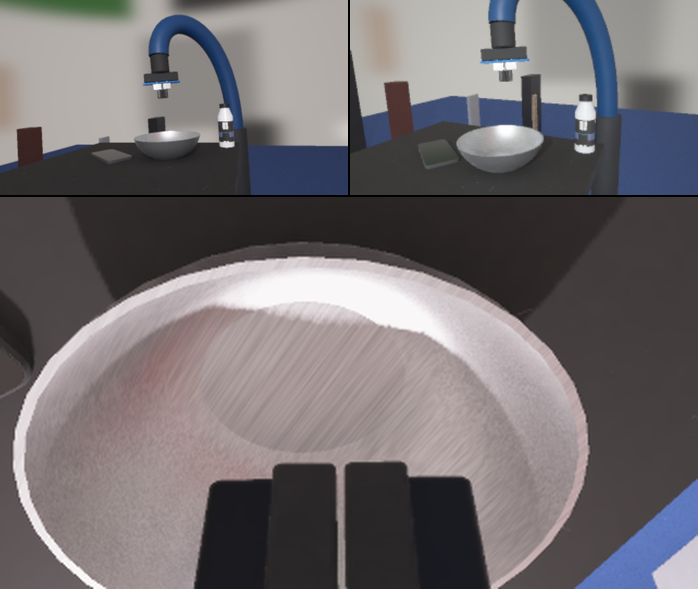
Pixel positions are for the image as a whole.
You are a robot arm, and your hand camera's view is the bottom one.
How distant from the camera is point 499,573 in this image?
301mm

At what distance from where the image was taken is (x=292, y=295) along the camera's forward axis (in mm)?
273

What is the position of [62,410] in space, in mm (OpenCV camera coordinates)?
(-88, 5, 257)

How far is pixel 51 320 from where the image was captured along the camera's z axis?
280 millimetres

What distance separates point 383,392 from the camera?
305 millimetres

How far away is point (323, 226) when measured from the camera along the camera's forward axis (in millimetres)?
261

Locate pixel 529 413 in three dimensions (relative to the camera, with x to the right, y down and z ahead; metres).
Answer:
(0.059, 0.006, 0.276)

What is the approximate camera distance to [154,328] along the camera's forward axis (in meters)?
0.266

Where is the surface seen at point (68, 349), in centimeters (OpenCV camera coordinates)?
(-7.4, -1.2, 21.9)

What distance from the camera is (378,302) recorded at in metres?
0.276

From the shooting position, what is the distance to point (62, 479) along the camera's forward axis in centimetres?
27.2

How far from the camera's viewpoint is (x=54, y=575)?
0.376m
